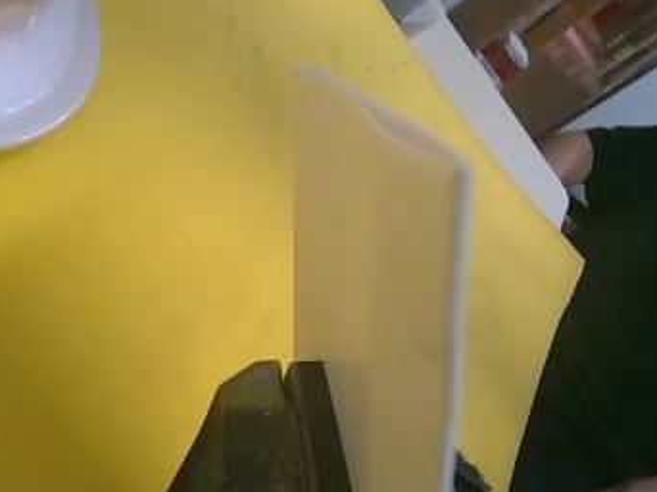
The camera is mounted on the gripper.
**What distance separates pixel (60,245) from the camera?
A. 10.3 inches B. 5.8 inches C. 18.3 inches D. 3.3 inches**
B.

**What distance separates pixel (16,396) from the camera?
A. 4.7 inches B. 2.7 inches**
A.

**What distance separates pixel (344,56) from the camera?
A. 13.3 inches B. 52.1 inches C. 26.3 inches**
A.

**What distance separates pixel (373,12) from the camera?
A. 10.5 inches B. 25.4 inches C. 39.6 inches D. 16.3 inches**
D.

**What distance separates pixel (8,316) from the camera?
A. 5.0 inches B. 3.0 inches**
A.

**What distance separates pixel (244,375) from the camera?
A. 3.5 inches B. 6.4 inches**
A.

